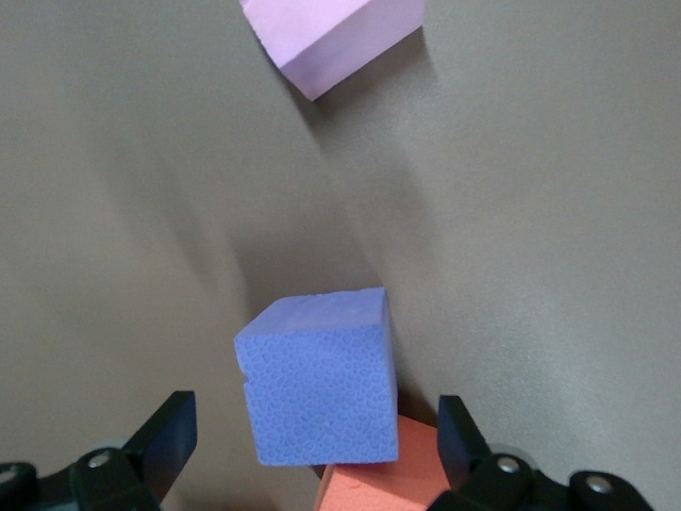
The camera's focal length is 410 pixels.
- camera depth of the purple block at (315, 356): 0.161 meters
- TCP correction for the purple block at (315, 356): 0.001 meters to the left, then 0.025 meters up
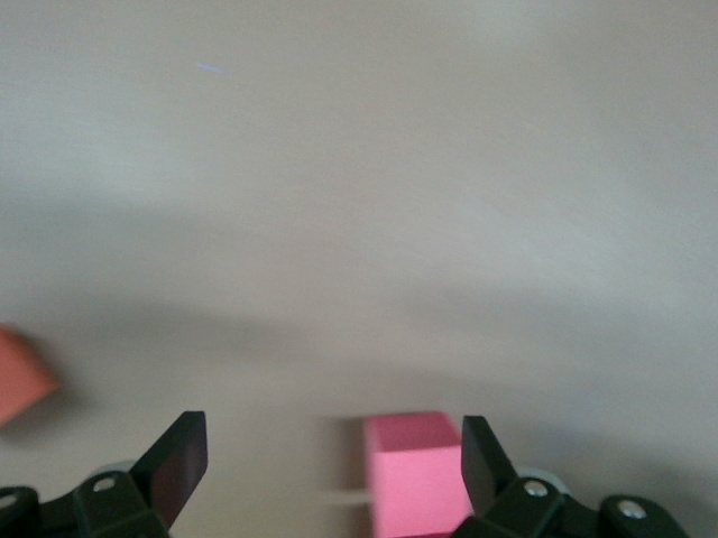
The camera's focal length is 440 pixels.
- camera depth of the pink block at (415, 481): 0.273 meters
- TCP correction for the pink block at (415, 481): 0.044 meters to the right, then 0.078 meters down
